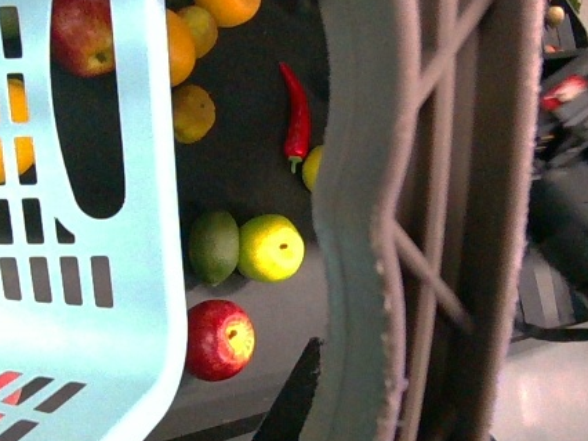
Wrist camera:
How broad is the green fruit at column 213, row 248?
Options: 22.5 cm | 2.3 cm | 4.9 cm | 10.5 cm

4.9 cm

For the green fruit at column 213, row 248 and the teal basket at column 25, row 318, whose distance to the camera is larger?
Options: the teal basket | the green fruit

the green fruit

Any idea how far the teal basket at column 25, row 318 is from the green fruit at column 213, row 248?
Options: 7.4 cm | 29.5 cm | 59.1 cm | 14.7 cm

29.5 cm

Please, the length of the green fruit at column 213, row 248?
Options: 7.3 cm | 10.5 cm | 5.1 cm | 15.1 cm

7.3 cm

